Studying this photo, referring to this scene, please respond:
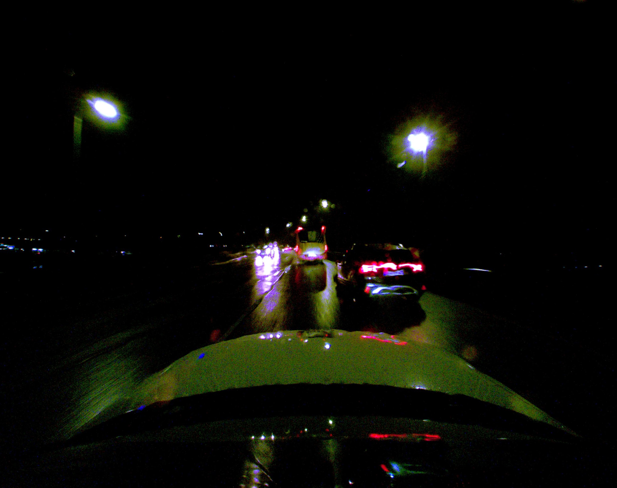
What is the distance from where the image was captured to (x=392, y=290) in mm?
5062

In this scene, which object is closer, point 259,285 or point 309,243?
point 259,285

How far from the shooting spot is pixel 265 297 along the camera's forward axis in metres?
6.93

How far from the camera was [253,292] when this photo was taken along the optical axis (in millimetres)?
7770

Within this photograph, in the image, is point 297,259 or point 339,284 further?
point 297,259

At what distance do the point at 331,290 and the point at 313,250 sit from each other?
35.3 ft

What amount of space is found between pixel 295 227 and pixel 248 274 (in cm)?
696

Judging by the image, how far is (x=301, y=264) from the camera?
18611 mm

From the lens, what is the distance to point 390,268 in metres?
5.24

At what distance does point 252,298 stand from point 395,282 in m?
3.99

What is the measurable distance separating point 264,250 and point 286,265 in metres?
17.9

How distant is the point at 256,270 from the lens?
1464 cm

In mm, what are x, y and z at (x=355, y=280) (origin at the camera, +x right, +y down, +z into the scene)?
(1117, 969, 6037)

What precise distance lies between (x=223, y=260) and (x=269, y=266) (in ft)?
30.5

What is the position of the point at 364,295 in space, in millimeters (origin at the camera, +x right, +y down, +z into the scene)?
(1149, 1159, 5166)

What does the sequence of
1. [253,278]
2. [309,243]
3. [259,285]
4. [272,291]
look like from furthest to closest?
[309,243] > [253,278] > [259,285] > [272,291]

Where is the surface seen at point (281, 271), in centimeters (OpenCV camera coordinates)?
(-190, 170, 1405)

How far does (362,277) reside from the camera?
16.8 feet

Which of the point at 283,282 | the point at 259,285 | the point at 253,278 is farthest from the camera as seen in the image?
the point at 253,278

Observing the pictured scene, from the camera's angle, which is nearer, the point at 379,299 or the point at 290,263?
the point at 379,299

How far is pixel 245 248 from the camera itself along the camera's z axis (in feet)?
148

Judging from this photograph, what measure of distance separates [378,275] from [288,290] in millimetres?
3834

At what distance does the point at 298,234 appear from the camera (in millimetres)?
18605
